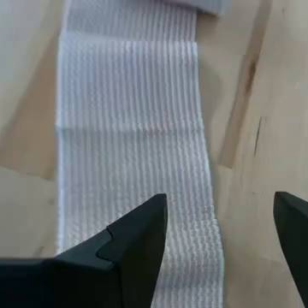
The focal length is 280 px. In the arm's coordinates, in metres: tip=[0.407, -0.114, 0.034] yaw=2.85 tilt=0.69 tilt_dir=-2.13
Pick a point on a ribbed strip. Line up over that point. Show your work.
Ribbed strip: pixel (131, 128)
Going straight down, the gripper lands at: (197, 213)
Error right in the image ≈ -0.037 m
Error up in the image ≈ 0.043 m
Image right, in the arm's axes = (cos(yaw), sin(yaw)) = (cos(2.85), sin(2.85)) = (-0.958, 0.287)
Image up, in the arm's axes = (-sin(yaw), cos(yaw)) = (-0.287, -0.958)
Move = error right × image right + error up × image up = -0.037 × (-0.958, 0.287) + 0.043 × (-0.287, -0.958) = (0.023, -0.052) m
Goal = tip + move = (0.407, -0.114) + (0.023, -0.052) = (0.430, -0.166) m
Distance to move = √(0.023² + (-0.052)²) = 0.057 m
Lined up before the move (within 0.02 m)? 0.057 ≥ 0.02, so no
